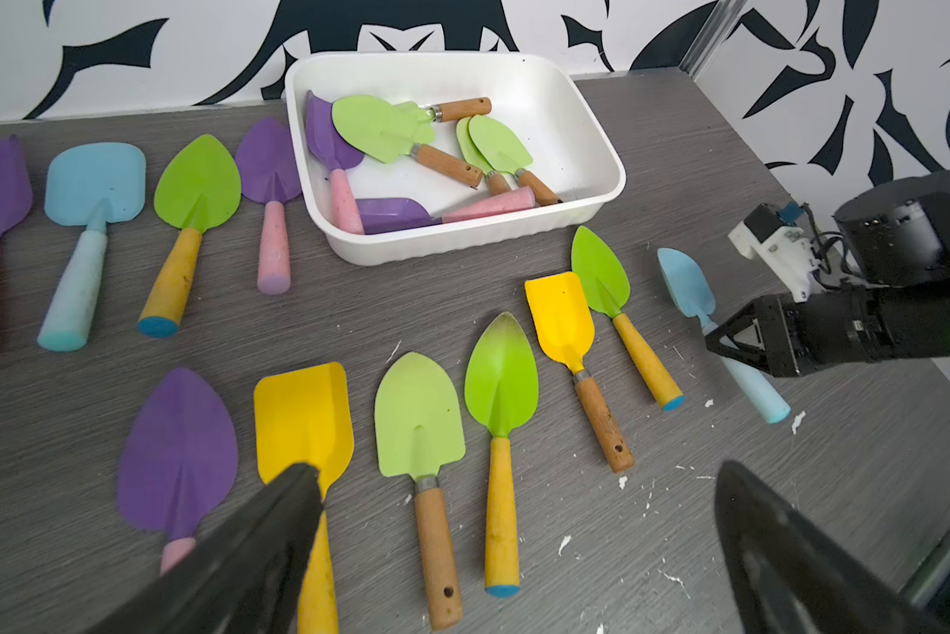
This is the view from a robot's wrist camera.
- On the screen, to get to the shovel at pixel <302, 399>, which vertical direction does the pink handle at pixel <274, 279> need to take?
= down
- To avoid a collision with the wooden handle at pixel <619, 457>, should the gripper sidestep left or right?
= left
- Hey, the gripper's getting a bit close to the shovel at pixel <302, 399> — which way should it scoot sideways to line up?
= left
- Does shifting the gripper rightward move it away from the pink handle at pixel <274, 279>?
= yep
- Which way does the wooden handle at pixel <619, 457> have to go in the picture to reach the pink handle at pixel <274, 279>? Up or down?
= up
